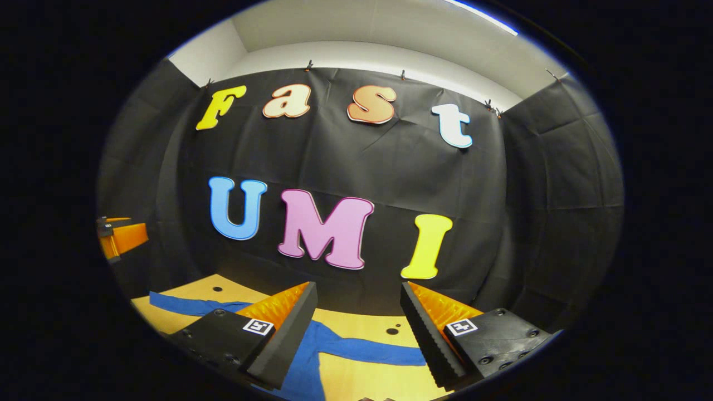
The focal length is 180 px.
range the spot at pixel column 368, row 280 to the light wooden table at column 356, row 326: 24.8 cm
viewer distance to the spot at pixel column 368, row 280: 65.5 cm
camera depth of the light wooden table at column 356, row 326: 59.4 cm
